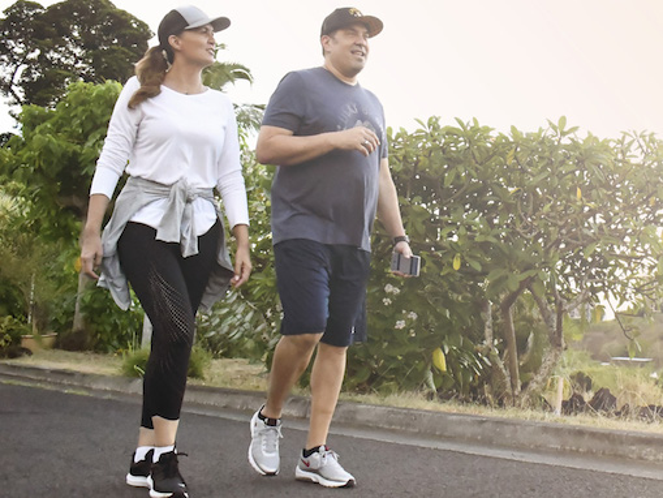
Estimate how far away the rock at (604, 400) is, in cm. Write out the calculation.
Endpoints: (588, 401), (617, 401)
Physical size ≈ 23.2 cm
Apparent size = 617 - 588 = 29 px
Focal length ≈ 930 px
Distance from the camera = focal length · physical size / apparent size = 930 · 23.2 / 29 = 744.0 cm
